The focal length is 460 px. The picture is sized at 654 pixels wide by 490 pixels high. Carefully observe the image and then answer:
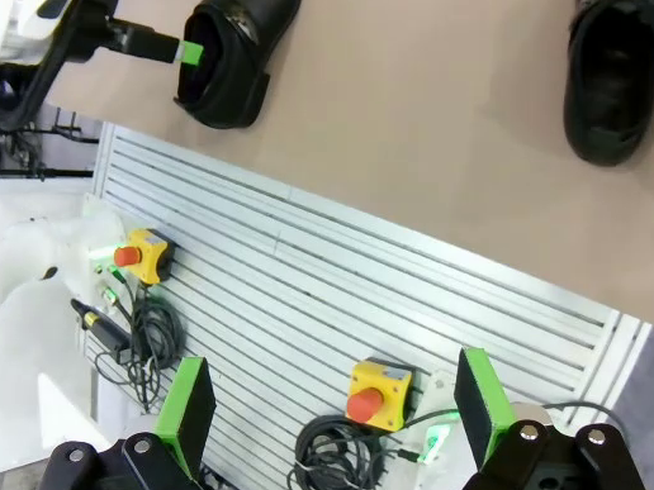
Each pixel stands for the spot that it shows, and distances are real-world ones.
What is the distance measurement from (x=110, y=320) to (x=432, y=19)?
2.861ft

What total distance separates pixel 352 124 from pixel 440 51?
120 millimetres

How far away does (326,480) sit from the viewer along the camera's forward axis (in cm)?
66.3

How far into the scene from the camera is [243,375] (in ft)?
2.524

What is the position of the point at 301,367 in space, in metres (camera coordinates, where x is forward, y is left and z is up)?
(0.707, 0.041, -0.194)

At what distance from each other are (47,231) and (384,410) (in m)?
0.662

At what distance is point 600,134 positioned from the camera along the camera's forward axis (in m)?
0.274

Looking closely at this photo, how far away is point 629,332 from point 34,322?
212.6 centimetres

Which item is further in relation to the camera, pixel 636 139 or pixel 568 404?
pixel 568 404

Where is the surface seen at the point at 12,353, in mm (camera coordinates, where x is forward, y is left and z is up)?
(1694, 1416, -502)

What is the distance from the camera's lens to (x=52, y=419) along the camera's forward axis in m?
0.985

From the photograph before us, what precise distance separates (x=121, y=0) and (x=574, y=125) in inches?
28.57

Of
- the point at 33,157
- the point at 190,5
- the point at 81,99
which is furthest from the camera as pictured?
the point at 33,157

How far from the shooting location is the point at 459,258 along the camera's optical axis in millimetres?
566

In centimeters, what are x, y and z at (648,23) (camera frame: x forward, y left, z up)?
(24.5, -23.1, 15.7)

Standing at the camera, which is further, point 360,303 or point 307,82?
point 360,303

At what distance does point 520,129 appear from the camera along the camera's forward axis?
1.286 ft

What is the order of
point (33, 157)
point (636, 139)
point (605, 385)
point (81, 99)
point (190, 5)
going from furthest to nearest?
point (33, 157), point (81, 99), point (190, 5), point (605, 385), point (636, 139)

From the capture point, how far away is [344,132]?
1.577ft

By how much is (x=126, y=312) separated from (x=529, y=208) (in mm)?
758

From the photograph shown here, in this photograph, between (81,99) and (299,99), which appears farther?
(81,99)

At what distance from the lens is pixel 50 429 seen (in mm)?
1004

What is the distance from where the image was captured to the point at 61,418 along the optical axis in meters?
0.962
